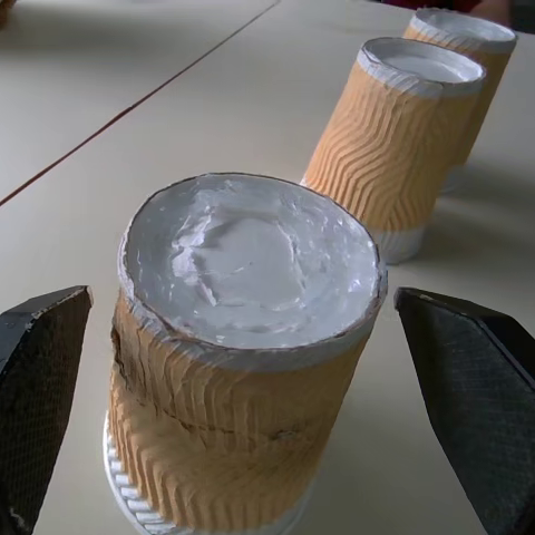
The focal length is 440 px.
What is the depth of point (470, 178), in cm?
27.3
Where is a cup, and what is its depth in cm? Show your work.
Pixel: (382, 158)
Edges: (329, 121), (449, 168)
Span in pixels = √((449 − 329)² + (168 − 121)²) = 129 px
Actual span ≈ 5.7 cm
Depth = focal length × actual span / span in pixels = 440 × 5.7 / 129 = 19.4 cm
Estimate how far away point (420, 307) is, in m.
0.087
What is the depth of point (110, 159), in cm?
25.3
